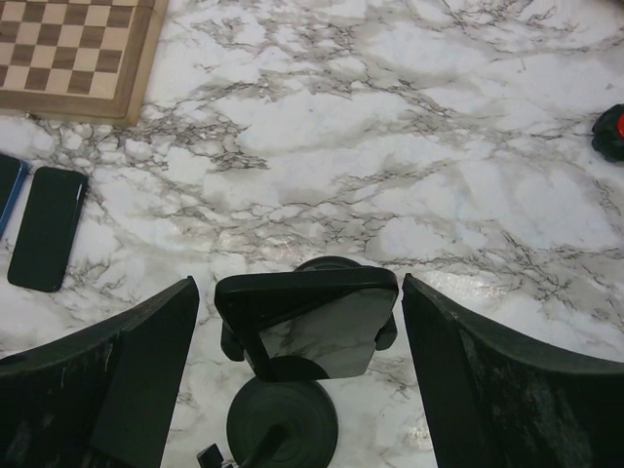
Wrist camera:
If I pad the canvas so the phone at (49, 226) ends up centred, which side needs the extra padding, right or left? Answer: left
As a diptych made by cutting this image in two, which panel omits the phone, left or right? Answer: right
